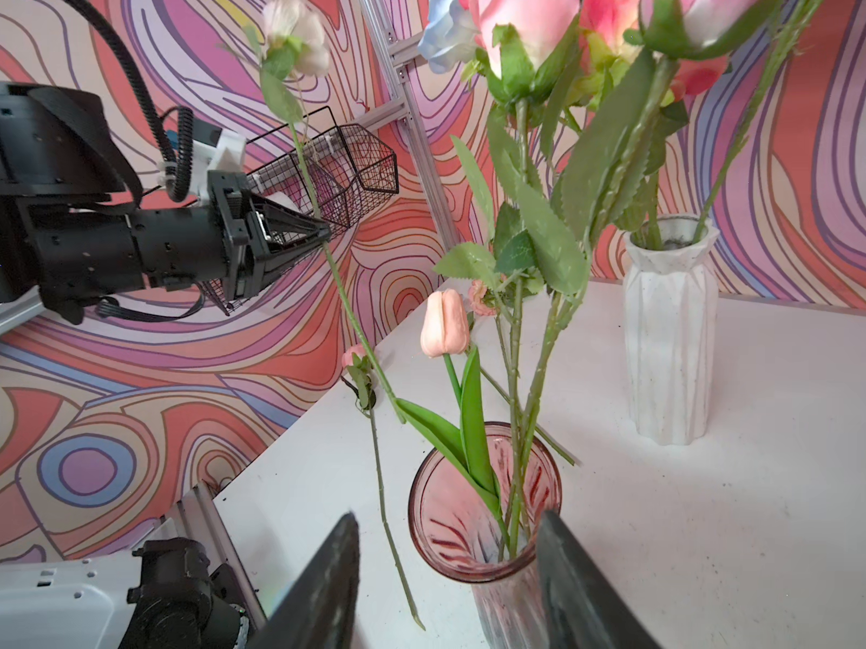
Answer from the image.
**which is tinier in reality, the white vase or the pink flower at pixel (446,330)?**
pink flower

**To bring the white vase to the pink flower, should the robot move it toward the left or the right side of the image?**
left

